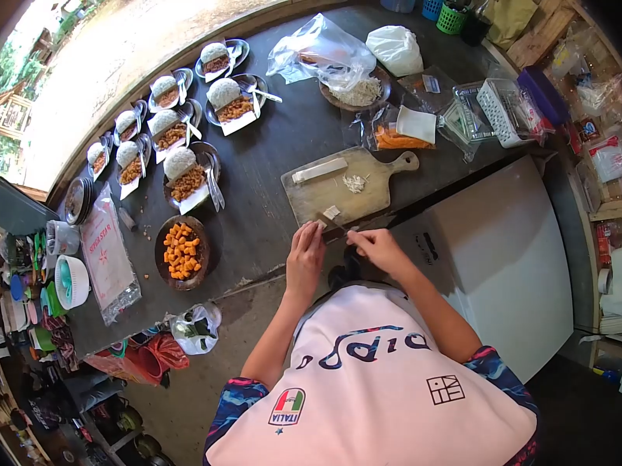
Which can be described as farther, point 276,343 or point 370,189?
point 370,189

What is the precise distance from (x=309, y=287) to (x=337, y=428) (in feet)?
1.016

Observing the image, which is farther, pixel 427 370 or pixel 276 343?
pixel 276 343

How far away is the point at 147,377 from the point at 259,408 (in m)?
1.788

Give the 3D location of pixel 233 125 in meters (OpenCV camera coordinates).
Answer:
(-0.200, -0.285, 0.559)

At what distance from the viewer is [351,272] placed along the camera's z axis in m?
1.439

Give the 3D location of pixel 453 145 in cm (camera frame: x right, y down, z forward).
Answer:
(37.1, -23.2, 51.5)

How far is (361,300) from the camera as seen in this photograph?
436 mm

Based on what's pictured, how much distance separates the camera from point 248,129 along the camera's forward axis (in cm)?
57.6

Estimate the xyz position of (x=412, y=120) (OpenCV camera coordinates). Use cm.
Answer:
(25.5, -28.7, 51.7)

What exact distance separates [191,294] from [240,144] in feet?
1.356

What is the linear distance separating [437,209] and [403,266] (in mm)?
290

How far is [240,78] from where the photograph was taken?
0.576 meters

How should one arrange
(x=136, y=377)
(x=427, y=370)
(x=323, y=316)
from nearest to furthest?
(x=427, y=370), (x=323, y=316), (x=136, y=377)

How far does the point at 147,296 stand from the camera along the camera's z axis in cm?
57.1

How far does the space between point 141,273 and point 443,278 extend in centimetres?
96.6

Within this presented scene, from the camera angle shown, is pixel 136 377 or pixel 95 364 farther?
pixel 136 377

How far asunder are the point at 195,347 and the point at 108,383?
1784 millimetres

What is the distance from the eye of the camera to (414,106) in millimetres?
537

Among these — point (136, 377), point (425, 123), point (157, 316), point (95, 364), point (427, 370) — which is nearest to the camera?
point (427, 370)

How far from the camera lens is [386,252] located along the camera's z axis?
0.425 m

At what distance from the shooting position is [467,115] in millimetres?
486

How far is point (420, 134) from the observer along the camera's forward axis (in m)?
0.509
